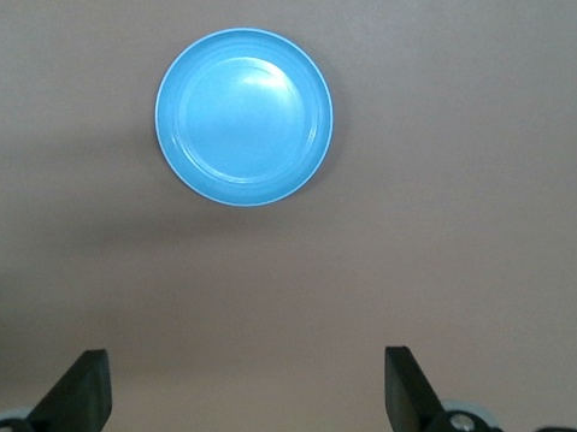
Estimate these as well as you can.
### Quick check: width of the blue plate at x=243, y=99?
~0.195m

